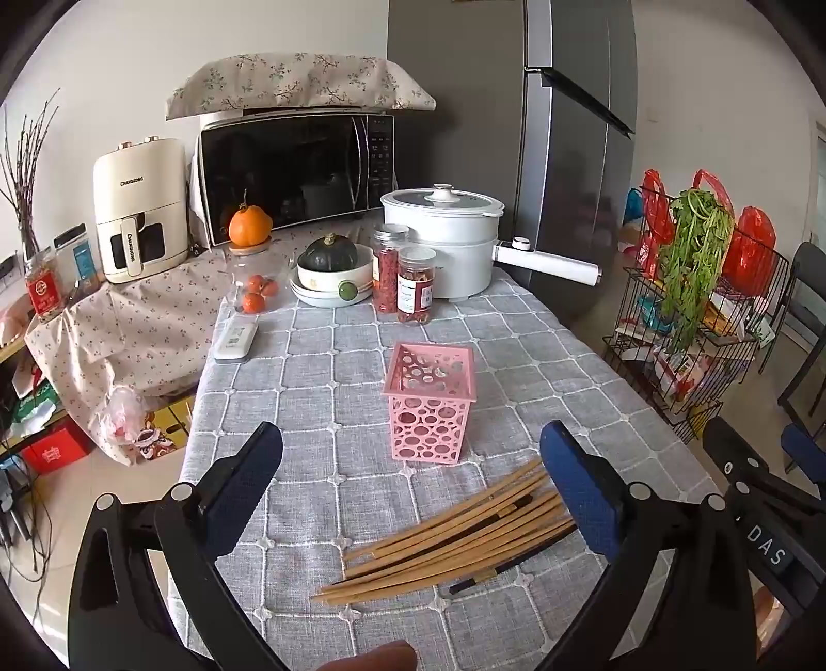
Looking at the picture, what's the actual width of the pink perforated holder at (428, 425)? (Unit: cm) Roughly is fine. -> About 7 cm.
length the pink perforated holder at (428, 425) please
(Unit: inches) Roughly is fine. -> About 5 in.
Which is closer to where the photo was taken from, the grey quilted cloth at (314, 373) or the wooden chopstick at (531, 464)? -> The wooden chopstick.
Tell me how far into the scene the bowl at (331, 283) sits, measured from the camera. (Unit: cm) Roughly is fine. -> About 52 cm.
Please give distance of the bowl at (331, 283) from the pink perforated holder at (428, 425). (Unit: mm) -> About 333 mm.
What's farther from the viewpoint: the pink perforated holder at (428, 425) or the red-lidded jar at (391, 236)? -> The red-lidded jar.
